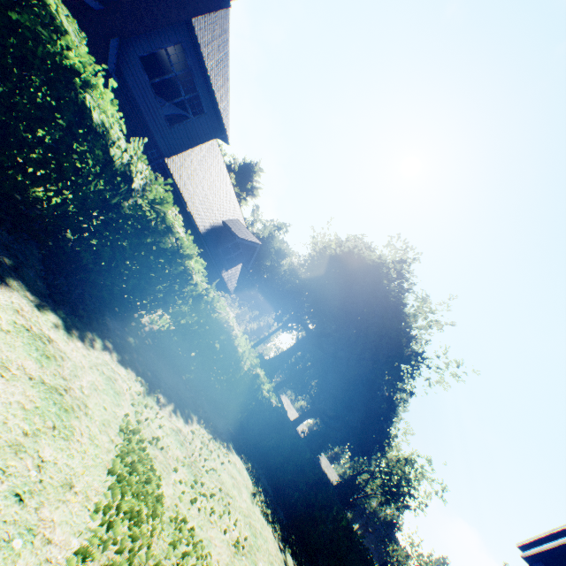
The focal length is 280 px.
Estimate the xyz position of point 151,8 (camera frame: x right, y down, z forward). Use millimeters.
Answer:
(-4913, -10272, 10586)

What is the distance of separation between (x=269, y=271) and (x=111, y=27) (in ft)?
182

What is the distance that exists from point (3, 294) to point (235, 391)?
9.36m

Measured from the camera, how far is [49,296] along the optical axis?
168 inches

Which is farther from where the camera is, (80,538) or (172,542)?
(172,542)

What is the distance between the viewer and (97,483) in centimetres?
312

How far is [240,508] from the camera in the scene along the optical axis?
288 inches

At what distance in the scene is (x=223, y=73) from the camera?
14539 millimetres

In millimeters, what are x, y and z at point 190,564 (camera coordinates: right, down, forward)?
(-1355, 4129, 4148)

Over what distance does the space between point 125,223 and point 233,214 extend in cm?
1734

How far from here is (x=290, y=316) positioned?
164ft

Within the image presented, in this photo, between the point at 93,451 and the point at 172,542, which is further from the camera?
the point at 172,542

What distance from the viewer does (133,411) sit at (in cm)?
502

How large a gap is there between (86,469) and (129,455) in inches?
35.2

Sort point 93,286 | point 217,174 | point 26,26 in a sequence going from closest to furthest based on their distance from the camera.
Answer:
point 26,26 → point 93,286 → point 217,174

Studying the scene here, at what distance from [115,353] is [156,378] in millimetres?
1754

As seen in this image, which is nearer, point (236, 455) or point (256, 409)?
point (236, 455)

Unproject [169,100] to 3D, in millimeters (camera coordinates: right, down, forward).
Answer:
(-8483, -13632, 21125)

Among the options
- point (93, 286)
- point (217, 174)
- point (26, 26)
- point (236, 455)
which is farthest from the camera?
point (217, 174)

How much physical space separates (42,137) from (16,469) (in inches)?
180

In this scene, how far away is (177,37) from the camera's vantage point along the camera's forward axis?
1188 centimetres

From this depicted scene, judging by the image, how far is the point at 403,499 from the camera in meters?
56.1

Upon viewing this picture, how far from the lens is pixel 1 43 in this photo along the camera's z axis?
3.63 meters
